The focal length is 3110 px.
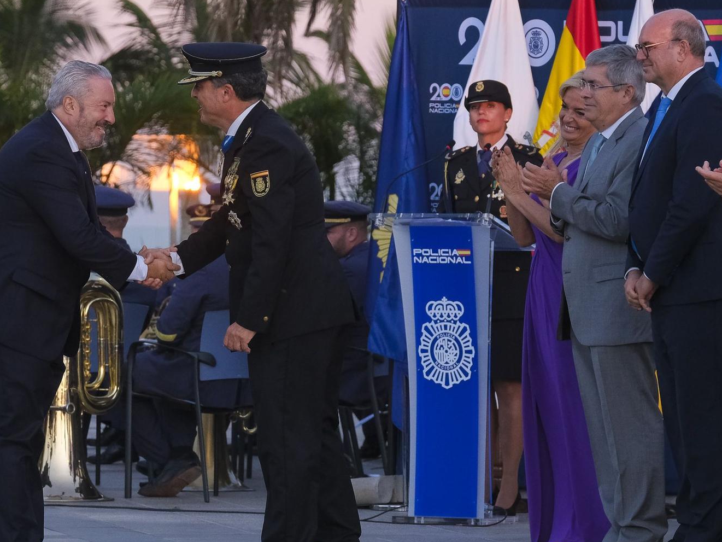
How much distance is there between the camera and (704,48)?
11.8m

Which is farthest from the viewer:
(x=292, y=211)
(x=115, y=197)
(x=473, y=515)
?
(x=115, y=197)

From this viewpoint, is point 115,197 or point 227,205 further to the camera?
point 115,197

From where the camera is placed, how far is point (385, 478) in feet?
55.2

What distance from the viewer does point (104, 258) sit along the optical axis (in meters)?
11.2

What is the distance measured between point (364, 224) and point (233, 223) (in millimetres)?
9732

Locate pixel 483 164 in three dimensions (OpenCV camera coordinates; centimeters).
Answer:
(65, -56, 1633)

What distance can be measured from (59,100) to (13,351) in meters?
1.06

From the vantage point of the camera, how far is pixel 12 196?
11.1 meters

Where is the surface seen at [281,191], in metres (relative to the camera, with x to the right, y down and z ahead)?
(-0.28, -0.28, 10.72)

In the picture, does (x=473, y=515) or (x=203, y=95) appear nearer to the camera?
(x=203, y=95)

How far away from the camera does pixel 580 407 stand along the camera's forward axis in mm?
13171

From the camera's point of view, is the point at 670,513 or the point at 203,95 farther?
the point at 670,513

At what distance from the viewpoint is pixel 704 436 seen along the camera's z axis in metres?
11.4

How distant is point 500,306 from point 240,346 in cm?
566

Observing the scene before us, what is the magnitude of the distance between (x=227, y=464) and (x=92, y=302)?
1.97 meters

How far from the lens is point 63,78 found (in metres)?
11.6

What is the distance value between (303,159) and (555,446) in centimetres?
283

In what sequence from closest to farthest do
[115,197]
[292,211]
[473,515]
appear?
[292,211] < [473,515] < [115,197]

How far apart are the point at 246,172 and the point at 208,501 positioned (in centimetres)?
703

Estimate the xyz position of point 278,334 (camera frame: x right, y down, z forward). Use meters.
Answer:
(-0.29, 0.22, 10.81)

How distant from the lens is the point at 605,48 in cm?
1278

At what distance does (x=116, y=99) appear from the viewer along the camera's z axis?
3888 cm
